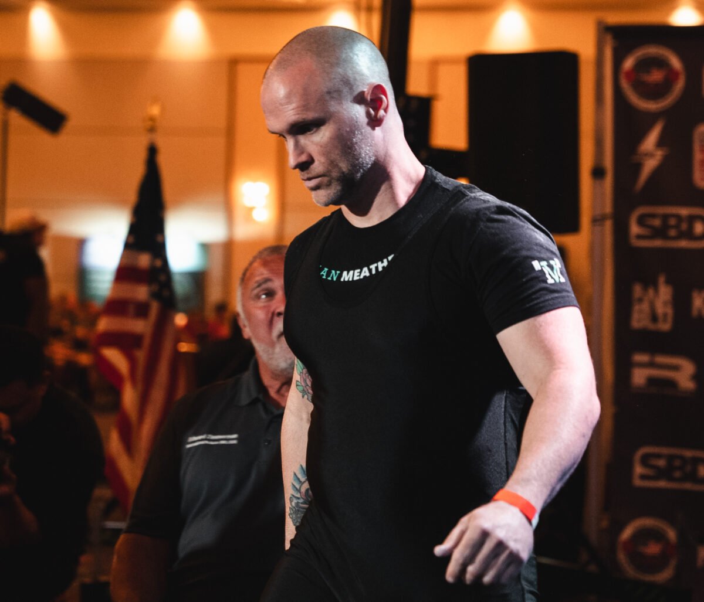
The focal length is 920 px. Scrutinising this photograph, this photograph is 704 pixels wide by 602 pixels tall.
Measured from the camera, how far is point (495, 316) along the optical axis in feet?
4.28

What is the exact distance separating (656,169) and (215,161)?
377 inches

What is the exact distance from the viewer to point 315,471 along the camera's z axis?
1.58 meters

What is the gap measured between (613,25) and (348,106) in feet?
9.73

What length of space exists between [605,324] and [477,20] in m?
4.71

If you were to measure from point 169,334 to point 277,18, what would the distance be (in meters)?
9.28

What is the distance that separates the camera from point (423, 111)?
12.4ft

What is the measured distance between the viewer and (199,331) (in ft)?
37.2

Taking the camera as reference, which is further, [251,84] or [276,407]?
[251,84]

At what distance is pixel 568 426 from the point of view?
1.20 meters

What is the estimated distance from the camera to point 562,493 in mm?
4715

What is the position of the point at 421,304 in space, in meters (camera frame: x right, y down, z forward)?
(0.11, 0.01, 1.39)

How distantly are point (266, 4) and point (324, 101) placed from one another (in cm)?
1189

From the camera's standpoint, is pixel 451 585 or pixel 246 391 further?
pixel 246 391

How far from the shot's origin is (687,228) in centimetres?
407

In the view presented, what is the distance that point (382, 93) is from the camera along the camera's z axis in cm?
154

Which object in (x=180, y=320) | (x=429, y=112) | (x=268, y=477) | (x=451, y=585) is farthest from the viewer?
(x=180, y=320)

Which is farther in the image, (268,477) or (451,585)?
(268,477)

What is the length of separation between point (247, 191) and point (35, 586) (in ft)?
34.2

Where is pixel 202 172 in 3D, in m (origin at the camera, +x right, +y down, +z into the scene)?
(-2.12, -1.83, 12.99)

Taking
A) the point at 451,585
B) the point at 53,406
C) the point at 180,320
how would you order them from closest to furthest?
1. the point at 451,585
2. the point at 53,406
3. the point at 180,320

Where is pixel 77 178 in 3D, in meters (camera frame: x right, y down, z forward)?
(-3.96, -1.77, 13.23)

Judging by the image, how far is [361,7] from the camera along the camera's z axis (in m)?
12.6
